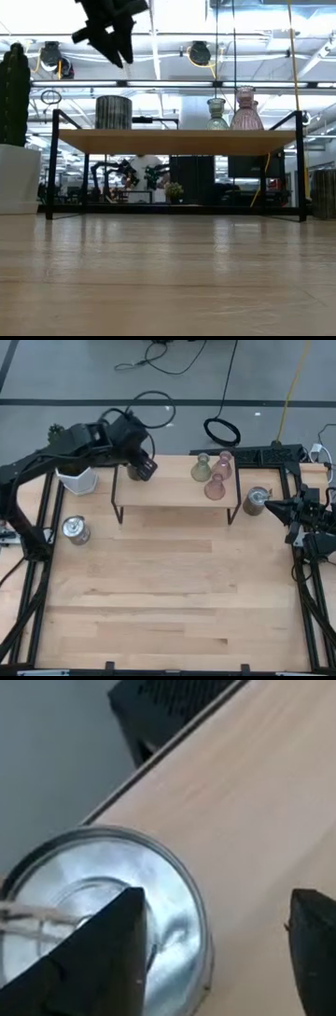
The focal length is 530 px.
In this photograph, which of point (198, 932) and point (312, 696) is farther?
point (312, 696)

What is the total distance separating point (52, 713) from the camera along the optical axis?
1.421m

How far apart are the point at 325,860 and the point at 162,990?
0.418 ft

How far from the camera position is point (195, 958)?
0.169m

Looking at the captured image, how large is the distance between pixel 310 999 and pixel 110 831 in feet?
0.346

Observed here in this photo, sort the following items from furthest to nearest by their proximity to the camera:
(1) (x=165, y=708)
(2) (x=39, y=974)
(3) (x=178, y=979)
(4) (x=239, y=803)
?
(1) (x=165, y=708) > (4) (x=239, y=803) > (3) (x=178, y=979) > (2) (x=39, y=974)

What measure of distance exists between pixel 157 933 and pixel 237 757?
0.445 feet

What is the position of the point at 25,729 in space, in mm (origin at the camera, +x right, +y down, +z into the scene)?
(-388, -322, 1415)

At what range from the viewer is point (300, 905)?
0.321 ft

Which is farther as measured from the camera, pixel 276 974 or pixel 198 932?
pixel 276 974

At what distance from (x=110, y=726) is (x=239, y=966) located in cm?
121.5

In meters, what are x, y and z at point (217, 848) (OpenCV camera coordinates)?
(0.025, 0.000, 0.267)

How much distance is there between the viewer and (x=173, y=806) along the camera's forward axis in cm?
27.6

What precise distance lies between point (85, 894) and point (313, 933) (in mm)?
103

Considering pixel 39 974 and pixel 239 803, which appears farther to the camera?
pixel 239 803

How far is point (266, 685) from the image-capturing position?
0.291 meters

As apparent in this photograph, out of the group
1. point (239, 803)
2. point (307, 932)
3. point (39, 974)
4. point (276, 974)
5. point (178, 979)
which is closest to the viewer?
point (39, 974)

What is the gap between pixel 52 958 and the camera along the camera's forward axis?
7.6 cm

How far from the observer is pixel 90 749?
1.375 meters

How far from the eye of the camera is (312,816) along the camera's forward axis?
0.268m

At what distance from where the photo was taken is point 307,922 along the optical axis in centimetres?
9.4

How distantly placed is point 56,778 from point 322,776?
115.7 cm

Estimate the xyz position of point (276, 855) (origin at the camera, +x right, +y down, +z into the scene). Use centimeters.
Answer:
(5.4, 0.3, 26.4)
